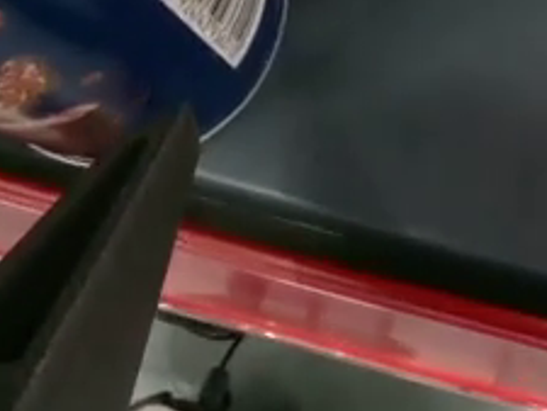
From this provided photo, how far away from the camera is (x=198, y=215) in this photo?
0.558 ft

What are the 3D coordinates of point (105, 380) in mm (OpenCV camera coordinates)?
(-19, 20, 99)

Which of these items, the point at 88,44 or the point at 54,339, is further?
the point at 88,44

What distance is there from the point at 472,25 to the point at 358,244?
1.91 inches

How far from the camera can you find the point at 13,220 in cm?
19.2

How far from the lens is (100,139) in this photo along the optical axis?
0.145m

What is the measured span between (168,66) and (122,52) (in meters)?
0.011

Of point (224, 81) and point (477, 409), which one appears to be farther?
point (477, 409)

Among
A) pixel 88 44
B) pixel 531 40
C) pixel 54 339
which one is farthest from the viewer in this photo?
pixel 531 40

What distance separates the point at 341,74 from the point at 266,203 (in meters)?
0.029

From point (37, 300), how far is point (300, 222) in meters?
0.070

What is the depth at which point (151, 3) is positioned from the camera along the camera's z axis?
12.4cm

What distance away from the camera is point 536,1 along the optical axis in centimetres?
14.8

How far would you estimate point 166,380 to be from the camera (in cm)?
113.5

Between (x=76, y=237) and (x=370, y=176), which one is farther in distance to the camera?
(x=370, y=176)

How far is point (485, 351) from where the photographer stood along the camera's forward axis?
0.530 ft

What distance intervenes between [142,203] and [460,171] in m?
0.066

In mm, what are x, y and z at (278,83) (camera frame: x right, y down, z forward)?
(1, -24, 160)

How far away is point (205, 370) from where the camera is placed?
1146 mm

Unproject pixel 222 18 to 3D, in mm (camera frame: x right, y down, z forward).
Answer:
(-8, -33, 141)

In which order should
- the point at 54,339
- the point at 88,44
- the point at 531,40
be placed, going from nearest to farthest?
the point at 54,339, the point at 88,44, the point at 531,40

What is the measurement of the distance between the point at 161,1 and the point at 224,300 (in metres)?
0.085

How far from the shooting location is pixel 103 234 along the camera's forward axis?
99 mm
